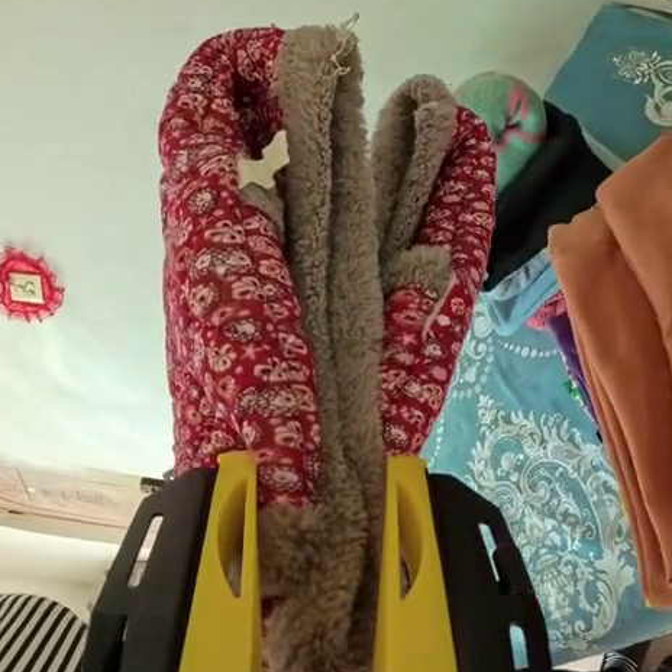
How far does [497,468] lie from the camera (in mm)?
770

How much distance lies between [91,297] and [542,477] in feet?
4.462

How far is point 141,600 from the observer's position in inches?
2.34

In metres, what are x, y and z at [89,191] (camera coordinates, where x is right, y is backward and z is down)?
(-0.648, -0.987, -0.436)

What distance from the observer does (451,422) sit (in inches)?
36.74

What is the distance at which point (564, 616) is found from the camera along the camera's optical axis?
0.506 metres

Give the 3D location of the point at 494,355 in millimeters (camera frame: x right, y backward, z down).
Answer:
(354, -881, 30)

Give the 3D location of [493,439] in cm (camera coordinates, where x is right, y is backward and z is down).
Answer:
(33.8, -80.8, 20.4)

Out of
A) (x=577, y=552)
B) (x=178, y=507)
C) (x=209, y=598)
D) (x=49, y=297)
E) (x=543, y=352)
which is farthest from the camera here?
(x=49, y=297)

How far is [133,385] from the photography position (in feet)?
4.992

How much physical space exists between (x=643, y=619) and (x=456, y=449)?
1.797 feet

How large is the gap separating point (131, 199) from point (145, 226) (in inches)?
3.68

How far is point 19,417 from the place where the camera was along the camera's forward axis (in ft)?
5.035

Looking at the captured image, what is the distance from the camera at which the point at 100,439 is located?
68.54 inches

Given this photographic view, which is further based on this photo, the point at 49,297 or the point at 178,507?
the point at 49,297

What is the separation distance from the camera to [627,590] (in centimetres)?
44.0

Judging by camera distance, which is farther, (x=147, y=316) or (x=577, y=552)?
(x=147, y=316)

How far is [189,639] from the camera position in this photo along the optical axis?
5.4 centimetres

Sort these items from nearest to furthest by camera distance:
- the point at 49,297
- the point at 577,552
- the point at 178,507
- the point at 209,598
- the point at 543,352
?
the point at 209,598 → the point at 178,507 → the point at 577,552 → the point at 543,352 → the point at 49,297

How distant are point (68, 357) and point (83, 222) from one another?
0.588 m

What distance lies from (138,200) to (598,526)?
1.278 meters

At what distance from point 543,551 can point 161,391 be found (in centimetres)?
146.9

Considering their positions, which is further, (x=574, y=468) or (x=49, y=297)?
(x=49, y=297)
